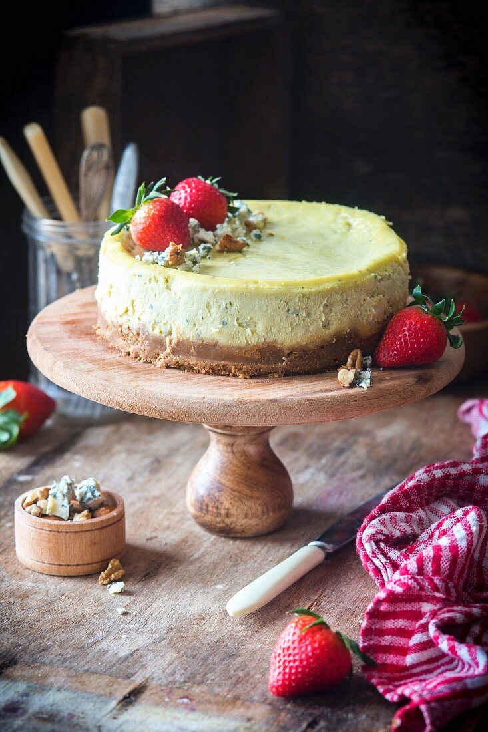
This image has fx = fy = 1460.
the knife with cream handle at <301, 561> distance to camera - 87.9 centimeters
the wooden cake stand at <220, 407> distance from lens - 82.4 centimeters
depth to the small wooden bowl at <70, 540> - 88.4 centimeters
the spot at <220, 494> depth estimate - 94.2 centimeters
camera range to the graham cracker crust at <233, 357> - 86.5 centimeters
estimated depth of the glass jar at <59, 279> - 113.7 centimeters
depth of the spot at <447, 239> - 133.3 centimeters
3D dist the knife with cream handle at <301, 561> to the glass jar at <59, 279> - 36.4 centimeters
